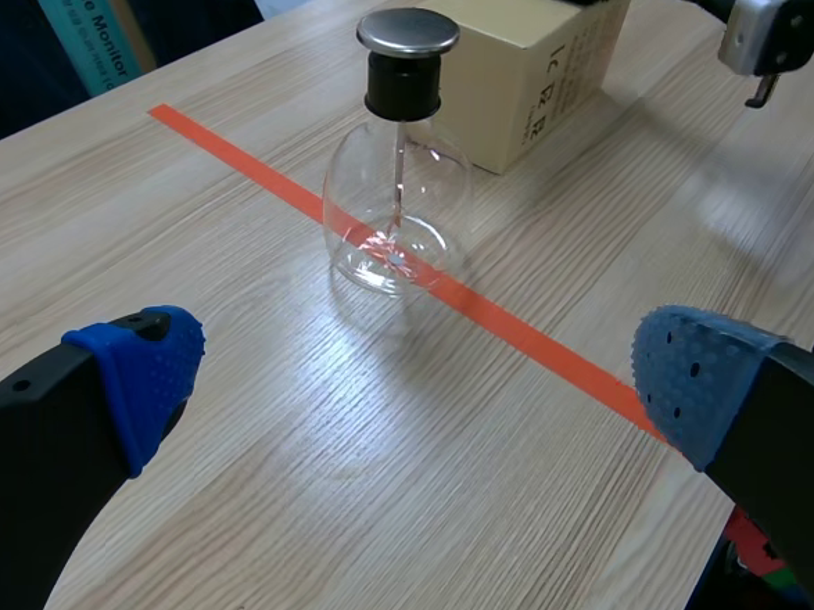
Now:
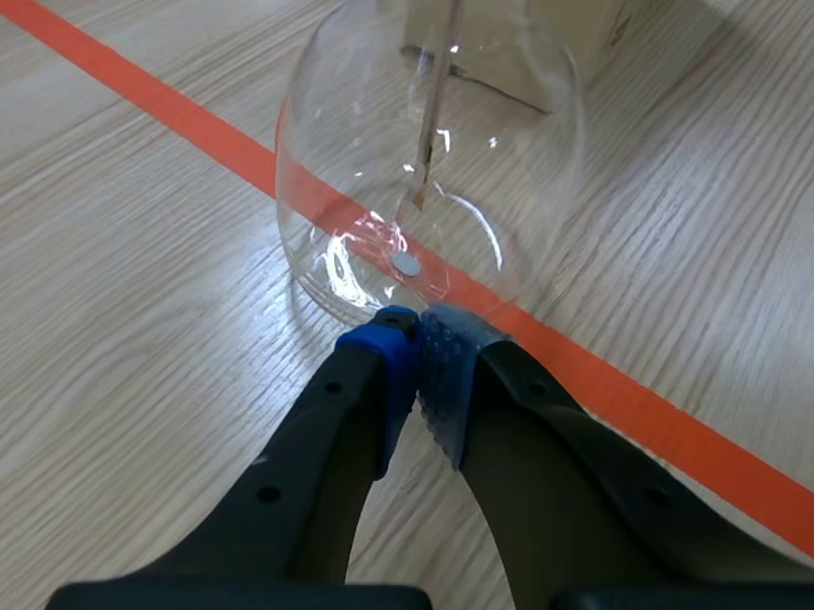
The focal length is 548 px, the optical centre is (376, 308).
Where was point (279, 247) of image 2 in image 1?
[325, 249]
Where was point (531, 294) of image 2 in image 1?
[465, 274]
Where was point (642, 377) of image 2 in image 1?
[522, 316]
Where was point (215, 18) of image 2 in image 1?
[290, 120]
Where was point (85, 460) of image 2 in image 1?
[224, 348]
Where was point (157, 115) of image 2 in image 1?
[256, 180]
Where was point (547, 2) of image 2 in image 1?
[482, 110]
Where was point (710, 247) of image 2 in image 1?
[581, 249]
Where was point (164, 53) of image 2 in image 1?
[260, 143]
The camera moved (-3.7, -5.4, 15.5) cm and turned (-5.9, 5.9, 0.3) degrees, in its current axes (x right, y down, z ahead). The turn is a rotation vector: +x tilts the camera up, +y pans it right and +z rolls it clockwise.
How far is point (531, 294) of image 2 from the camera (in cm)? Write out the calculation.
Same point in image 1: (465, 274)
Lens distortion: small
Without the rotation = (465, 274) rotated by (5.9, -5.9, -0.3) degrees = (408, 217)
Parallax in x = 408 − 531 = -123 px
Pixels from centre = 408 − 376 = 32 px
Depth = (focal length × move right − pixels from centre × move ahead) / parallax = (548 × (-3.7) − 32 × 15.5) / (-123) = (-2027.6 − 496) / (-123) = -2523.6 / (-123) = 20.5 cm
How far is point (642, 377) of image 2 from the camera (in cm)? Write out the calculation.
Same point in image 1: (522, 316)
Lens distortion: small
Without the rotation = (522, 316) rotated by (5.9, -5.9, -0.3) degrees = (463, 259)
Parallax in x = 463 − 642 = -179 px
Pixels from centre = 463 − 376 = 87 px
Depth = (focal length × move right − pixels from centre × move ahead) / parallax = (548 × (-3.7) − 87 × 15.5) / (-179) = (-2027.6 − 1348.5) / (-179) = -3376.1 / (-179) = 18.9 cm
